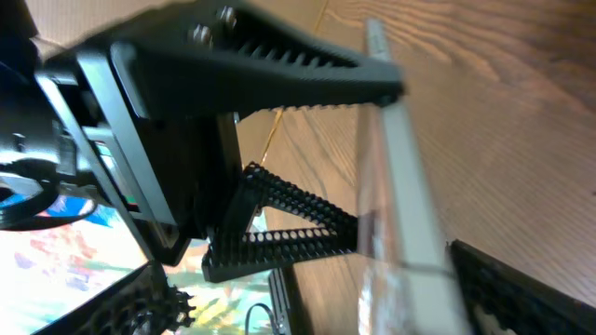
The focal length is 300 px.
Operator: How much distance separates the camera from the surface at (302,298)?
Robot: I'd estimate 46 cm.
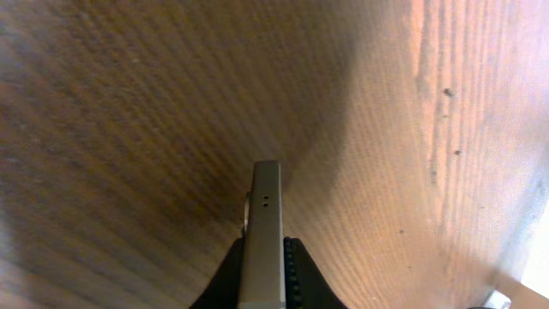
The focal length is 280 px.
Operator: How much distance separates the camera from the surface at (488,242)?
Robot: I'd estimate 39 cm.
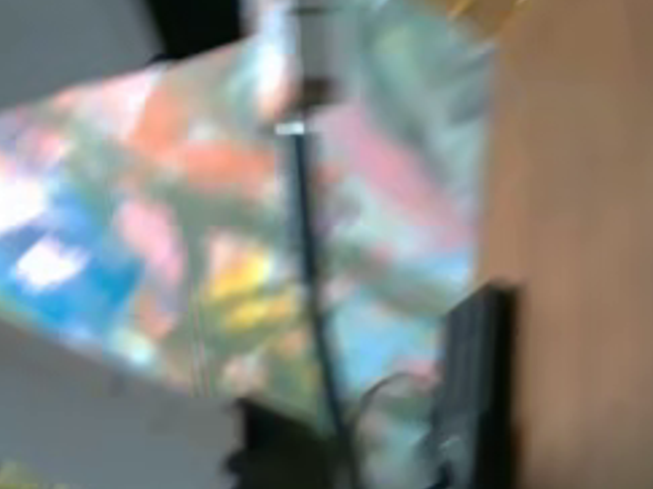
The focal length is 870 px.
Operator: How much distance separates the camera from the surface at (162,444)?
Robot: I'd estimate 41 cm.
